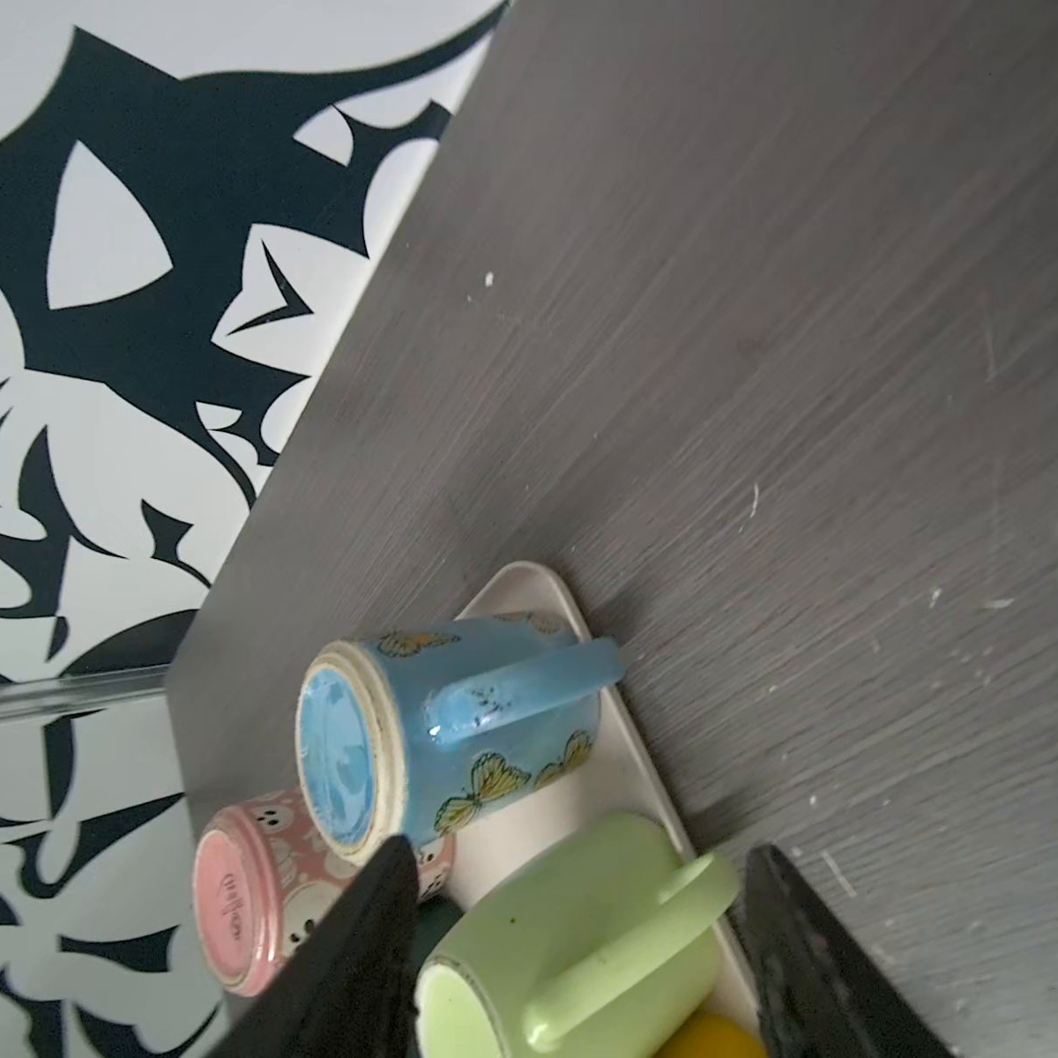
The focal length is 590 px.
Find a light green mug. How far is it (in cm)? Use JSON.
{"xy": [578, 926], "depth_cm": 21.4}
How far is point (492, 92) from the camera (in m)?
0.355
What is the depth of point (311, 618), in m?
0.503
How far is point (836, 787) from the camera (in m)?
0.223
